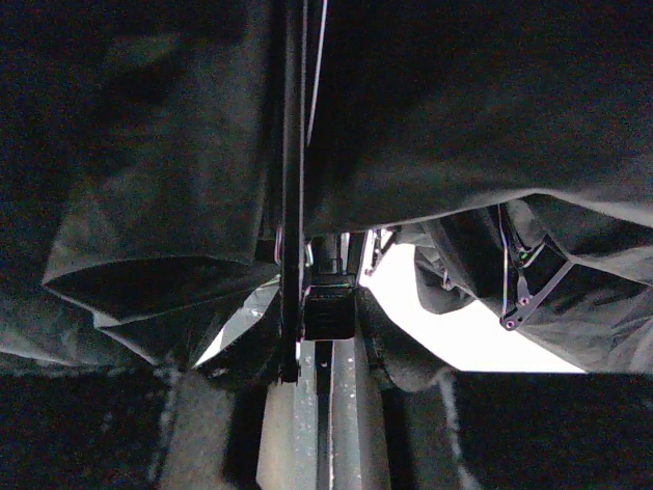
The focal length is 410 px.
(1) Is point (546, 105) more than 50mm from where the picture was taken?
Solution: yes
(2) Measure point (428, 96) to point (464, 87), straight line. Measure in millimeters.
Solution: Roughly 10mm in a straight line.
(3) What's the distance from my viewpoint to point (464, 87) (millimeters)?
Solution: The depth is 107mm.
